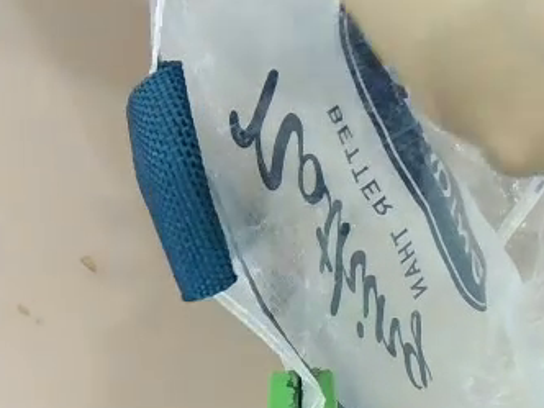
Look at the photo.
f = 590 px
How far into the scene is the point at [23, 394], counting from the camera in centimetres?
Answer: About 38.4 centimeters.
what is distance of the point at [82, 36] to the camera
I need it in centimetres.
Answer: I'd say 37.4 centimeters.
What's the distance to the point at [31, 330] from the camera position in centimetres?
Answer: The camera is 38.2 centimeters from the point at [31, 330].
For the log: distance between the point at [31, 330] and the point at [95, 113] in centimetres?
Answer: Straight line: 15.3 centimeters.
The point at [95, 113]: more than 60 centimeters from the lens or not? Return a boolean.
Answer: false
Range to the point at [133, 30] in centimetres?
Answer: It's roughly 37.3 centimeters from the lens.
